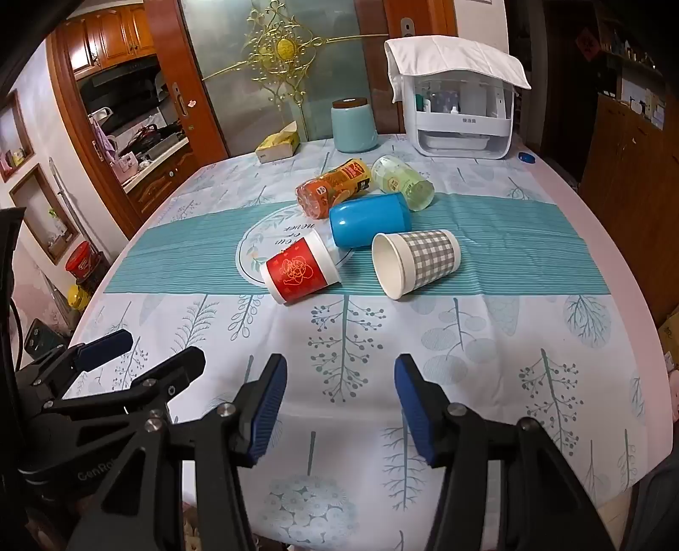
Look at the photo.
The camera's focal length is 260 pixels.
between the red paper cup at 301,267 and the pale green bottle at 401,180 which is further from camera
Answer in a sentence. Of the red paper cup at 301,267 and the pale green bottle at 401,180, the camera is farther from the pale green bottle.
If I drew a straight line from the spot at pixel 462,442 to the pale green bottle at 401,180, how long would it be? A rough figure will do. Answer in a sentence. The straight-line distance between the spot at pixel 462,442 and the pale green bottle at 401,180 is 0.37 m.
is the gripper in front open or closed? the gripper is open.
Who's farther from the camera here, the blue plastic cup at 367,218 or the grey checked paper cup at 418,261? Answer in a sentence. Out of the blue plastic cup at 367,218 and the grey checked paper cup at 418,261, the one further from the camera is the blue plastic cup.
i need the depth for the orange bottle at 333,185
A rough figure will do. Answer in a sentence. The depth at the orange bottle at 333,185 is 0.38 m.
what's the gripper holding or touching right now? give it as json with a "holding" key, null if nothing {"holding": null}
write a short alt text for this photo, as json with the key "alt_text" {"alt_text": "a robot gripper facing a dining table with cups and bottles lying on a leaf-patterned tablecloth"}
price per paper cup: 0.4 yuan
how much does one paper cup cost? one paper cup costs 0.4 yuan.
